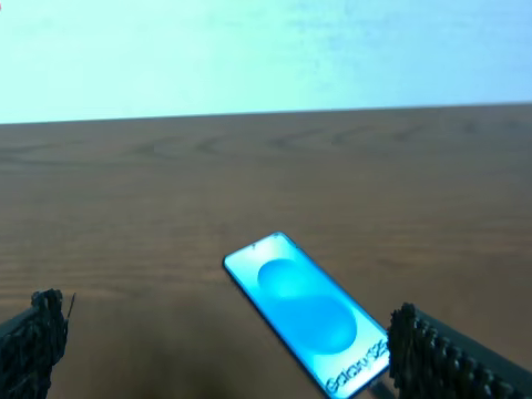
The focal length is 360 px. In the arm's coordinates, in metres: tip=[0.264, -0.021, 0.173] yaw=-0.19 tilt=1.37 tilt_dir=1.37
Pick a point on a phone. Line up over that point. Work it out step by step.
Phone: at (334, 338)
Spot straight below the gripper: below the image
Gap right in the image ~ 0.089 m
Gap up in the image ~ 0.102 m
Image right, in the arm's axes = (cos(yaw), sin(yaw)) = (cos(-0.19), sin(-0.19)) = (0.982, -0.189)
Image up, in the arm's axes = (-sin(yaw), cos(yaw)) = (0.189, 0.982)
Move = gap right * image right + gap up * image up = 0.089 * (0.982, -0.189) + 0.102 * (0.189, 0.982) = (0.107, 0.083) m
Goal = tip + move = (0.264, -0.021) + (0.107, 0.083) = (0.371, 0.062) m
Length of the move = sqrt(0.107**2 + 0.083**2) = 0.135 m
Lined up to begin with (within 0.02 m)? 0.135 >= 0.02, so no
